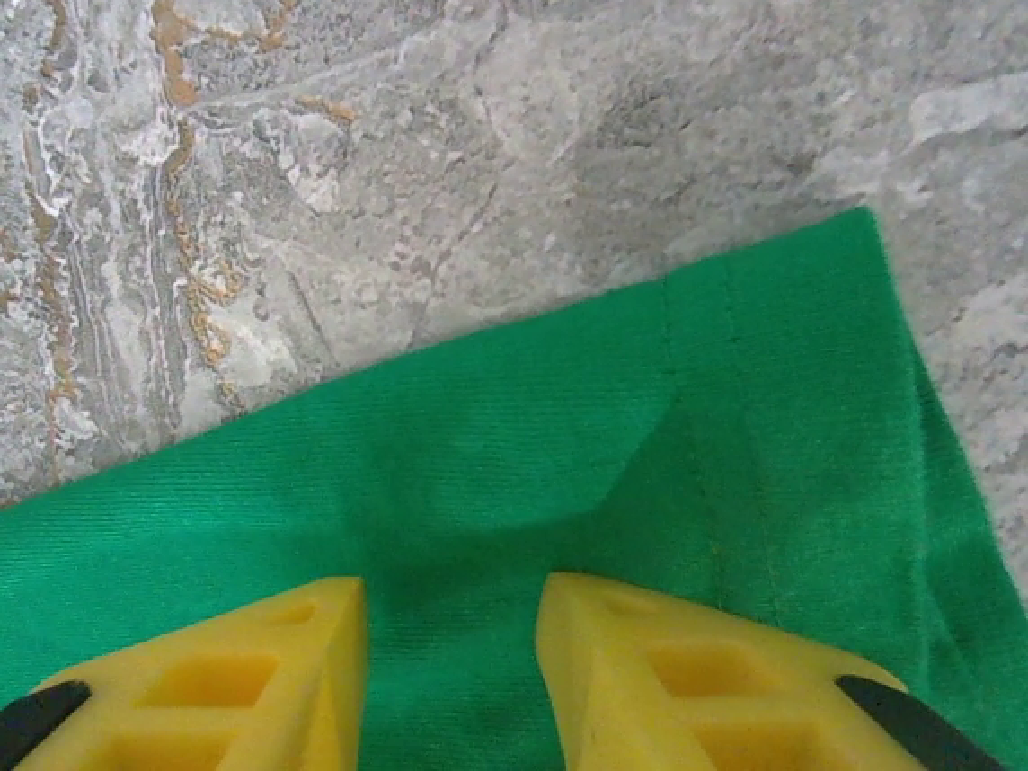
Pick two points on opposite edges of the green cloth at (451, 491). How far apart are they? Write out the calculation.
Actual size ~ 12.9 cm
Opposite edges: (47, 495), (974, 488)
Apparent size = sqrt((974 - 47)**2 + (495 - 488)**2) = 927 px
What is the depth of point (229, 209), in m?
0.096
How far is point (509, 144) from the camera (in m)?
0.083
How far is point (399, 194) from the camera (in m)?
0.088
